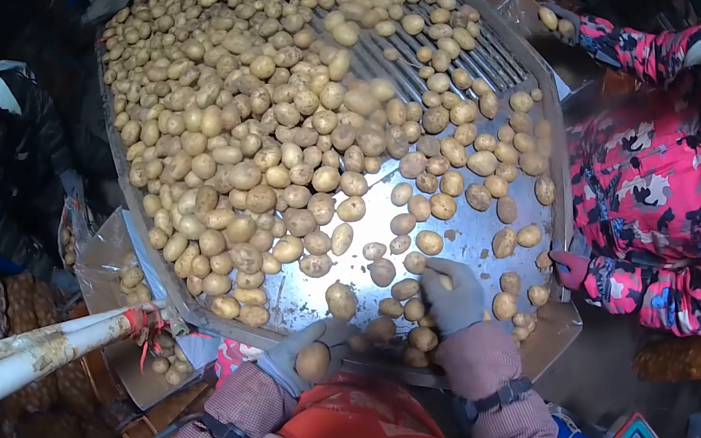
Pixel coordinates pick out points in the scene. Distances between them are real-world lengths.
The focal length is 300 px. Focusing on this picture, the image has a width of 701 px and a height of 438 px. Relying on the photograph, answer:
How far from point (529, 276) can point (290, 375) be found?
50.5 cm

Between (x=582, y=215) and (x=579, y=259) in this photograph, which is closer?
(x=579, y=259)

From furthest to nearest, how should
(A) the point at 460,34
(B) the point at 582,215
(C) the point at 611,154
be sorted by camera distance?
(A) the point at 460,34, (B) the point at 582,215, (C) the point at 611,154

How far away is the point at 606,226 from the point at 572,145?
0.246 m

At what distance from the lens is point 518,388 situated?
1.016 feet

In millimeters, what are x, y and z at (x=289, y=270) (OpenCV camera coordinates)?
(-114, 94, 536)

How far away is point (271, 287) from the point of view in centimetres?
53.2

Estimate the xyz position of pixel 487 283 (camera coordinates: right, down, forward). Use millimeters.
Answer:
(271, 127, 537)

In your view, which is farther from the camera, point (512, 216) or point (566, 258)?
point (512, 216)

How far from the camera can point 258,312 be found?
0.501 m

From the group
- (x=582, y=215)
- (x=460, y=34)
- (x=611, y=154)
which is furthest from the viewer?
(x=460, y=34)

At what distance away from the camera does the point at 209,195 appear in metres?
0.491

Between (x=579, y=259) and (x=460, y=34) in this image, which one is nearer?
(x=579, y=259)

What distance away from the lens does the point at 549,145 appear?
0.538 m

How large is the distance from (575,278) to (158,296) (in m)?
0.825

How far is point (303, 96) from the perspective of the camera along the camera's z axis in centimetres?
50.8

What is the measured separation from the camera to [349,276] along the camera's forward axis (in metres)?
0.537

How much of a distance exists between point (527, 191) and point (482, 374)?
416 millimetres

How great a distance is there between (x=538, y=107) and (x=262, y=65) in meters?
0.649

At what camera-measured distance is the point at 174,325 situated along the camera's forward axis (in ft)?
1.436

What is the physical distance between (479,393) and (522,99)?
0.608 meters

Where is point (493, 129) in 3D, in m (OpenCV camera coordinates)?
(0.314, -0.206, 0.588)

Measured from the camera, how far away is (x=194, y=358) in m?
0.486
